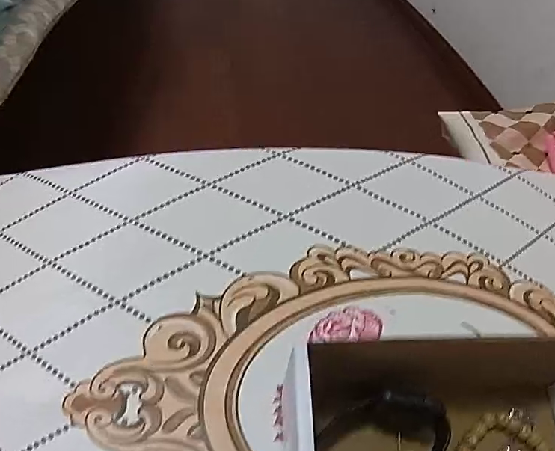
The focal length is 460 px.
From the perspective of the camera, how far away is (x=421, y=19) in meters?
1.63

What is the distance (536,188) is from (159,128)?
94.7cm

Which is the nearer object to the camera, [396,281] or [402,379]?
[402,379]

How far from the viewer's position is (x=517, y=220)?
34.6 centimetres

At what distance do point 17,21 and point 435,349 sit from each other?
0.75 metres

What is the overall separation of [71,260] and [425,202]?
0.26 meters

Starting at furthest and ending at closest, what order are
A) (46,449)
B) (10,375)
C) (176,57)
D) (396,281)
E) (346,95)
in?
1. (176,57)
2. (346,95)
3. (396,281)
4. (10,375)
5. (46,449)

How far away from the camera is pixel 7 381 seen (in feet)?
0.74

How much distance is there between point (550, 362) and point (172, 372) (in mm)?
211

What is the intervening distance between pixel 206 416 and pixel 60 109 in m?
1.22

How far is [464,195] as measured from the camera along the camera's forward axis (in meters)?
0.36

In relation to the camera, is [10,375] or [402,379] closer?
[402,379]

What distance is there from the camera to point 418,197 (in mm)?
347

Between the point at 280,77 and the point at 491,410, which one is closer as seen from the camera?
the point at 491,410

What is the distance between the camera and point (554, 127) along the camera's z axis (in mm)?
791

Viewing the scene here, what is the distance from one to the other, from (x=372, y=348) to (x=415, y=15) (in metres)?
1.83

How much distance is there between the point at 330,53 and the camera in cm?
147.7

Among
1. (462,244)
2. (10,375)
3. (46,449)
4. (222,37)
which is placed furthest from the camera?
(222,37)

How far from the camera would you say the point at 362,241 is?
0.31 meters

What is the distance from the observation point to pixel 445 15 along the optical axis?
4.770 feet

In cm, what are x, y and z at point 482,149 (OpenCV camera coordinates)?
(37.4, -15.8, 78.3)

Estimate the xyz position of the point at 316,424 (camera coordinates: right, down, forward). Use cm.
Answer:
(2.2, 9.9, 21.7)

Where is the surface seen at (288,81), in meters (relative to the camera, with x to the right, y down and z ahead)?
(0.040, -0.433, 1.323)
